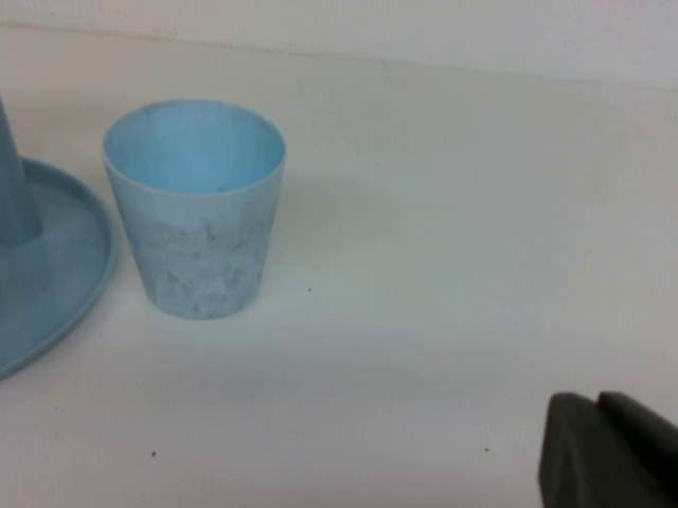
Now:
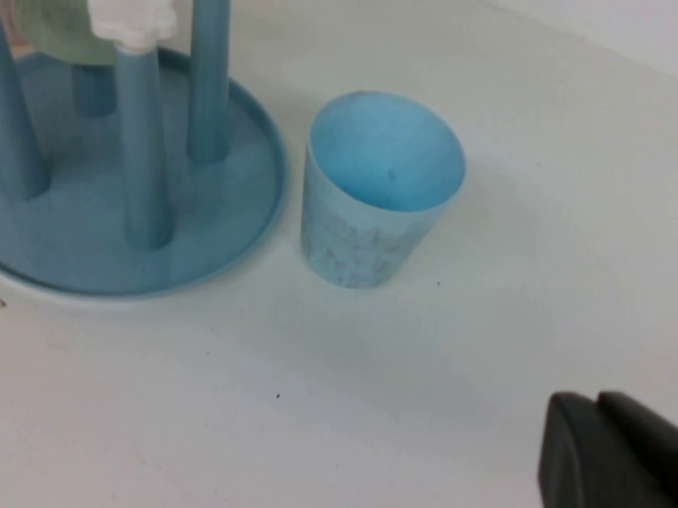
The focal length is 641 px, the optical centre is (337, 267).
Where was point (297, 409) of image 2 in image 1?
[182, 458]
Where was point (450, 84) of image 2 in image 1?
[268, 119]
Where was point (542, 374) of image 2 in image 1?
[442, 342]
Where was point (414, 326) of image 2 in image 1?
[295, 335]
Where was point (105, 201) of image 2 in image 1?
out of view
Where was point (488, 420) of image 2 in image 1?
[401, 402]
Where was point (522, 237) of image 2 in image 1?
[380, 227]
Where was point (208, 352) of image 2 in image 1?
[58, 432]
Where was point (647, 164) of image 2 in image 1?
[475, 140]
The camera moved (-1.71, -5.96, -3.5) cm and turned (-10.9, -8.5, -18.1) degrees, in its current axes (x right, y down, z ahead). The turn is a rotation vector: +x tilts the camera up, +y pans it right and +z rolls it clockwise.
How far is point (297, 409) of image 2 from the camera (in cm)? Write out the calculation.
In image 1: (182, 458)
Lens distortion: small
With the camera's turn undone = (182, 458) rotated by (10.9, 8.5, 18.1) degrees = (252, 290)
Parallax in y = 290 - 409 = -119 px
Pixels from centre = 290 - 267 = 23 px
Depth = (focal length · move down - pixels from centre · move ahead) / parallax = (641 · (-5.96) - 23 · (-3.5)) / (-119) = (-3820.36 - (-80.5)) / (-119) = -3739.86 / (-119) = 31.4 cm
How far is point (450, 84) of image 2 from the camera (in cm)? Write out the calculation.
In image 1: (268, 119)
Lens distortion: small
With the camera's turn undone = (268, 119) rotated by (10.9, 8.5, 18.1) degrees = (433, -15)
Parallax in y = -15 - 84 = -99 px
Pixels from centre = -15 - 267 = -282 px
Depth = (focal length · move down - pixels from centre · move ahead) / parallax = (641 · (-5.96) - (-282) · (-3.5)) / (-99) = (-3820.36 - 987) / (-99) = -4807.36 / (-99) = 48.6 cm
